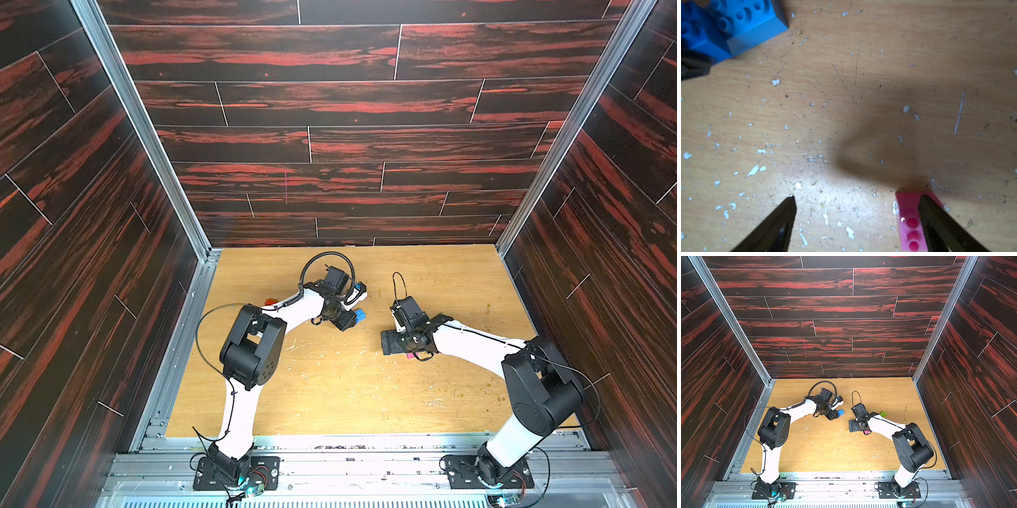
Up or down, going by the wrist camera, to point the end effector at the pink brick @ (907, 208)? Down
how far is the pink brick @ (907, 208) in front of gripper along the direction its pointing Approx. 0.006m
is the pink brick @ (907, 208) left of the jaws No
